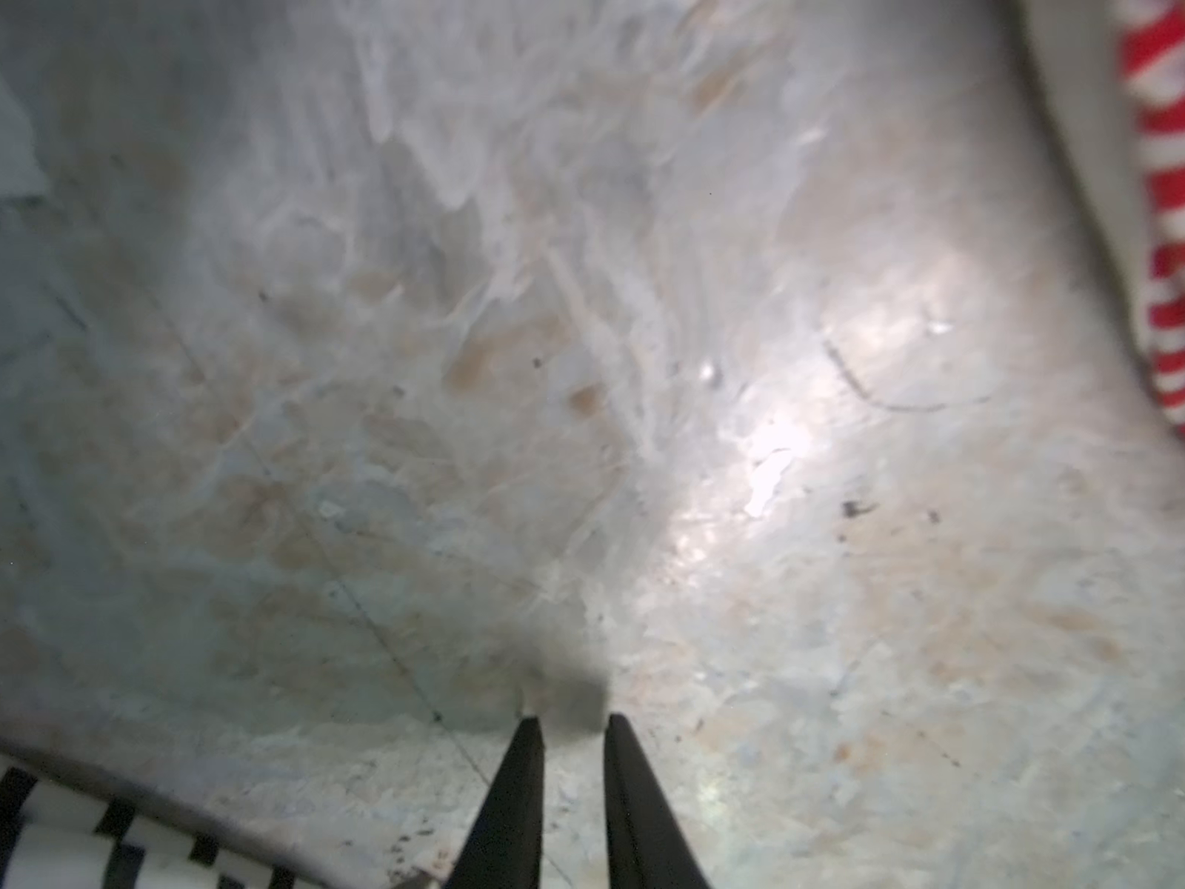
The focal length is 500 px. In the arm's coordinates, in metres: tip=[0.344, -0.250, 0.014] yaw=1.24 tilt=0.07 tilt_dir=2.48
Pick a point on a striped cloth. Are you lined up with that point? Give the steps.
Striped cloth: at (96, 844)
Where the gripper would land: (576, 707)
Error right in the picture ≈ -0.093 m
Error up in the picture ≈ -0.020 m
Picture right, in the arm's axes = (cos(yaw), sin(yaw)) = (cos(1.24), sin(1.24)) = (0.325, 0.946)
Picture up, in the arm's axes = (-sin(yaw), cos(yaw)) = (-0.946, 0.325)
Move = error right × picture right + error up × picture up = -0.093 × (0.325, 0.946) + (-0.020) × (-0.946, 0.325) = (-0.011, -0.094) m
Goal = tip + move = (0.344, -0.250) + (-0.011, -0.094) = (0.333, -0.344) m
Length of the move = √((-0.011)² + (-0.094)²) = 0.095 m
Lined up (within 0.02 m)? 0.095 ≥ 0.02, so no
